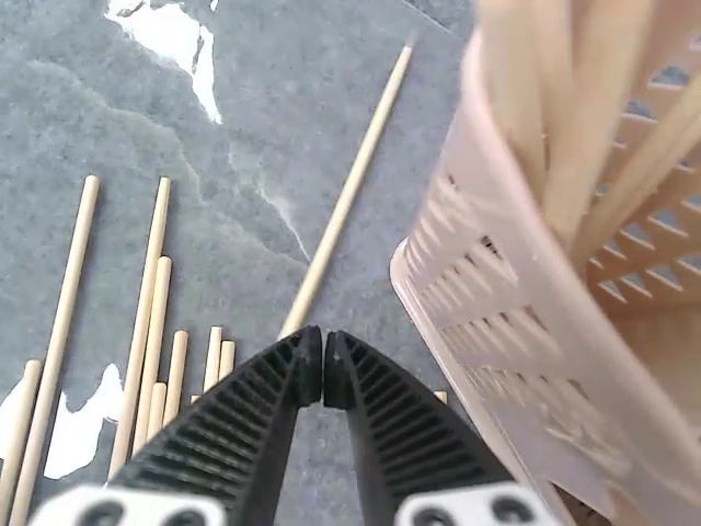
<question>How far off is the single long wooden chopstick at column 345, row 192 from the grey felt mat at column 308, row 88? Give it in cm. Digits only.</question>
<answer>5.8</answer>
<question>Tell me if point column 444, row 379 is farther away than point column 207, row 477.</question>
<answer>Yes.</answer>
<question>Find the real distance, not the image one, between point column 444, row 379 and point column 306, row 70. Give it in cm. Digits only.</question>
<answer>16.6</answer>
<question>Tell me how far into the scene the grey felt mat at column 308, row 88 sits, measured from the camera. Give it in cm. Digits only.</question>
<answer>24.9</answer>
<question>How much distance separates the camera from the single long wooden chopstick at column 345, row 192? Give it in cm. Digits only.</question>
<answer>23.7</answer>
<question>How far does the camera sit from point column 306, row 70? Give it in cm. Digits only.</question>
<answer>25.1</answer>
